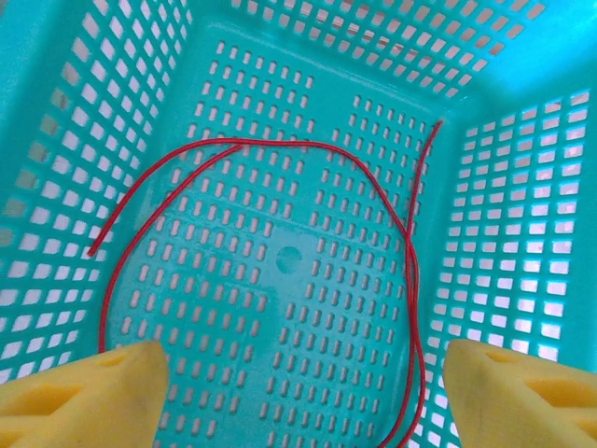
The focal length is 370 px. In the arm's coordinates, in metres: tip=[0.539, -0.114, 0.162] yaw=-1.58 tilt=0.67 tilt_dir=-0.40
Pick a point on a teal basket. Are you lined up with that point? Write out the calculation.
Teal basket: pixel (266, 282)
Spot straight below the gripper: (241, 317)
Error right in the image ≈ 0.016 m
Error up in the image ≈ 0.020 m
Image right, in the arm's axes = (cos(yaw), sin(yaw)) = (cos(-1.58), sin(-1.58)) = (-0.009, -1.000)
Image up, in the arm's axes = (-sin(yaw), cos(yaw)) = (1.000, -0.009)
Move = error right * image right + error up * image up = 0.016 * (-0.009, -1.000) + 0.020 * (1.000, -0.009) = (0.020, -0.016) m
Goal = tip + move = (0.539, -0.114) + (0.020, -0.016) = (0.559, -0.130) m
Length of the move = sqrt(0.020^2 + (-0.016)^2) = 0.026 m
Lined up (within 0.02 m)? 0.026 >= 0.02, so no
